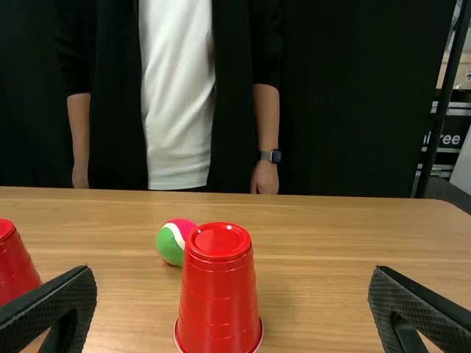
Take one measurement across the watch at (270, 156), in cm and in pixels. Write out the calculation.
Actual span ≈ 5.1 cm
Edges: (260, 156), (280, 156)
Span in pixels = 280 − 260 = 20 px
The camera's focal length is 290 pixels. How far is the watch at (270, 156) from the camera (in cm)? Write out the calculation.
Distance = focal length × actual span ÷ span in pixels = 290 × 5.1 ÷ 20 = 74.0 cm
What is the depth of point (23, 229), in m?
0.49
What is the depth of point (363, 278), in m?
0.39
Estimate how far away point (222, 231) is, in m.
0.28
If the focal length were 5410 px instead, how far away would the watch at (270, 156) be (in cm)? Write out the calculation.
Distance = focal length × actual span ÷ span in pixels = 5410 × 5.1 ÷ 20 = 1379.5 cm
